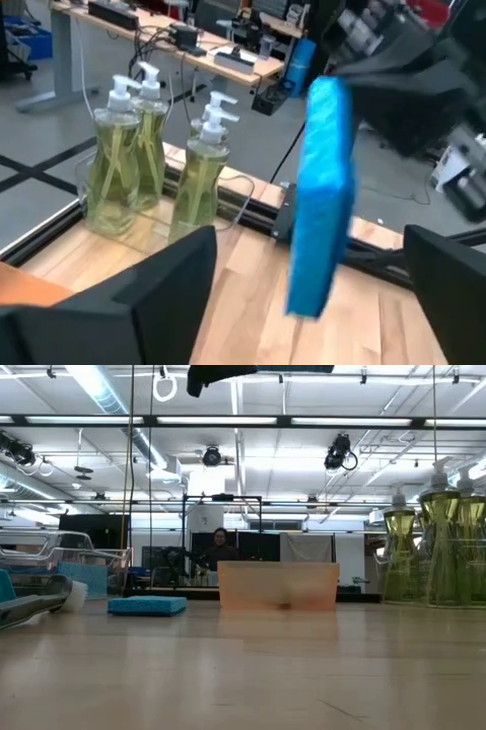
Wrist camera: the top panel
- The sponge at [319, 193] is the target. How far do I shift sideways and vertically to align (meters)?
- right by 0.000m; up by 0.021m
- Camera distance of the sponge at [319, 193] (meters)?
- 0.095m
